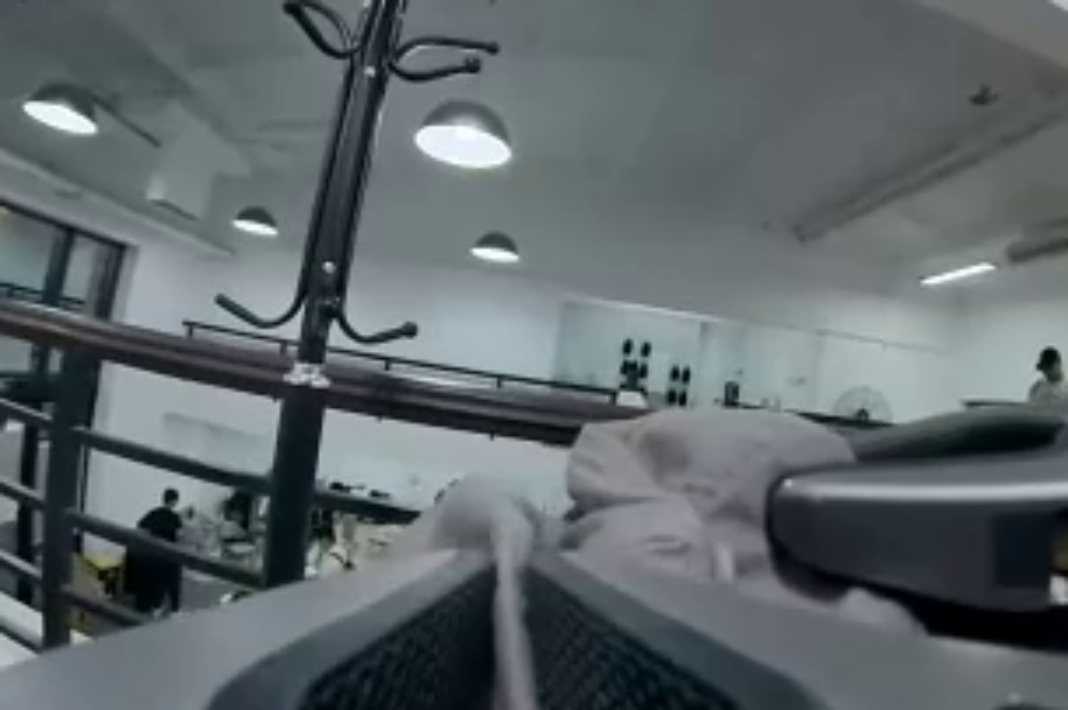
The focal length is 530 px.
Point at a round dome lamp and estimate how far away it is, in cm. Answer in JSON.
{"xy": [463, 134], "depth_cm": 259.6}
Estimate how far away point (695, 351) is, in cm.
624.7
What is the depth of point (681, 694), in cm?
6.2
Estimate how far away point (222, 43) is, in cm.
359.5
